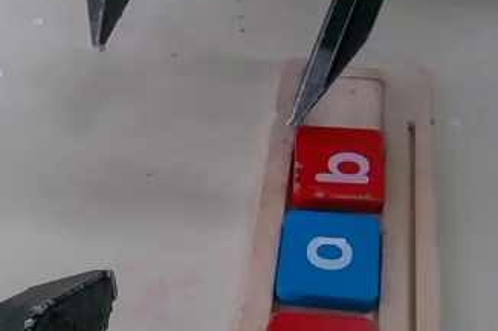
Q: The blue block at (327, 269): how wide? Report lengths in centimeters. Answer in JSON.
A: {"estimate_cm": 3.1}
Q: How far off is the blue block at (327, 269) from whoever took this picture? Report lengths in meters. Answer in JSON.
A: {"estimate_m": 0.187}
